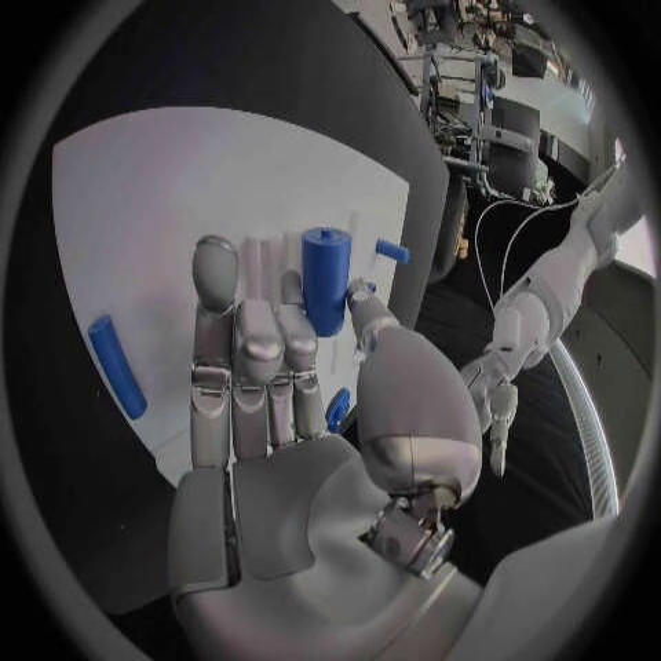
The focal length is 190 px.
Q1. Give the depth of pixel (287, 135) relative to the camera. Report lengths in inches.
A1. The depth is 3.9 in.

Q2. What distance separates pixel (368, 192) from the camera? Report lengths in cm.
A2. Pixel (368, 192) sits about 18.2 cm away.

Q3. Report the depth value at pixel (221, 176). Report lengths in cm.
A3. 8.3 cm, roughly.

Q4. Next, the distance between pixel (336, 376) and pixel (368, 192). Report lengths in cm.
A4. roughly 20.7 cm

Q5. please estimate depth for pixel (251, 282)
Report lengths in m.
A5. About 0.123 m from the camera.

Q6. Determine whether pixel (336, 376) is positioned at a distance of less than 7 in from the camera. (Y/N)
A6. N

